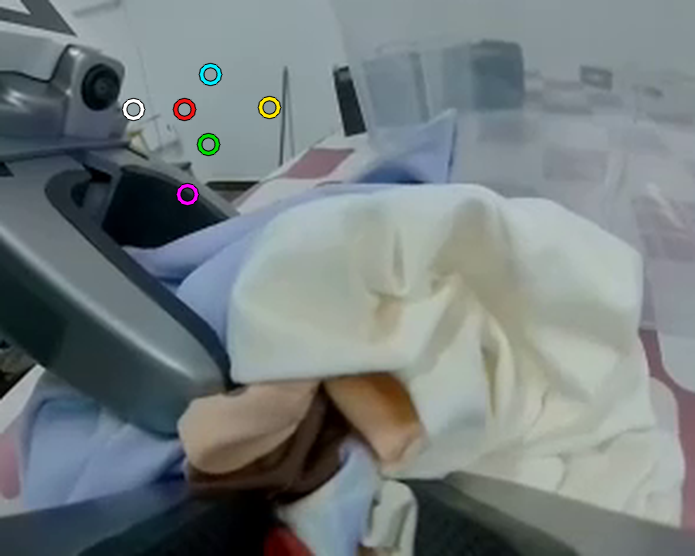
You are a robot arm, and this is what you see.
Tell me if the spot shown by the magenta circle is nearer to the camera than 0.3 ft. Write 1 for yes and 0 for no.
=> 0
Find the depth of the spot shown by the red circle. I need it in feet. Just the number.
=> 6.7
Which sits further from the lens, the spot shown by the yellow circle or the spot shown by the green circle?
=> spot shown by the green circle
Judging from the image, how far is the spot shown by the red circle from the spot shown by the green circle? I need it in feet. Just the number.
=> 0.9
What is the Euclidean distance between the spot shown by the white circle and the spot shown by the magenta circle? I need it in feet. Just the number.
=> 8.0
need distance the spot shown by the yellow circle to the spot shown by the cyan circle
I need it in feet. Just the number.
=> 1.4
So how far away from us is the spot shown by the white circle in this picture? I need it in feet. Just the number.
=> 6.4
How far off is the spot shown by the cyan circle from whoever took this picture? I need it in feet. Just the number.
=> 6.0
